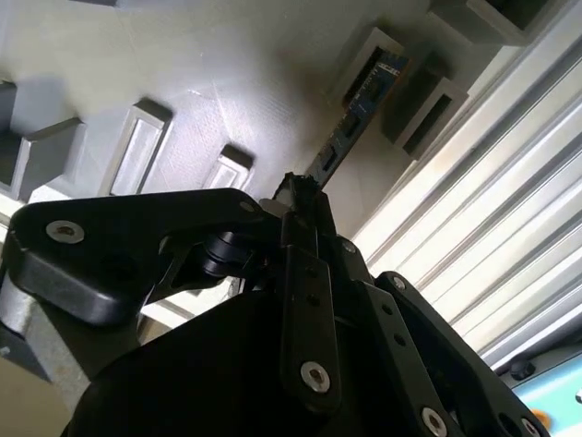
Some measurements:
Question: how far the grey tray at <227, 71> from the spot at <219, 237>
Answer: Roughly 10.6 centimetres.

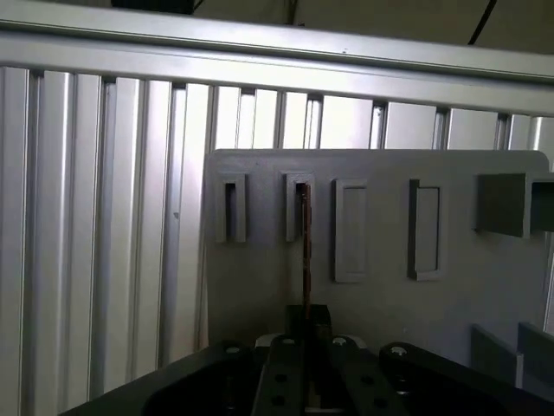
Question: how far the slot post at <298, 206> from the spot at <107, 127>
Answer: Roughly 11.9 centimetres.

